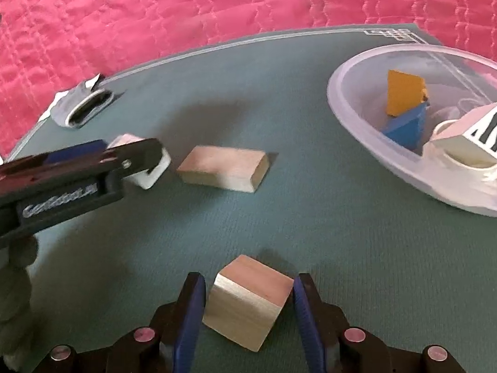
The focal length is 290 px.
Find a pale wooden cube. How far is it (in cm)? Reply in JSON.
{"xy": [247, 309], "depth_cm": 11.1}
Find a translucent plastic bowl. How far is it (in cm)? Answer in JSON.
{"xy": [344, 110], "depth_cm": 16.7}
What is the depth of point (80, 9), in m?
0.41
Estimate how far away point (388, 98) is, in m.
0.20
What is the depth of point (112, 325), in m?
0.14
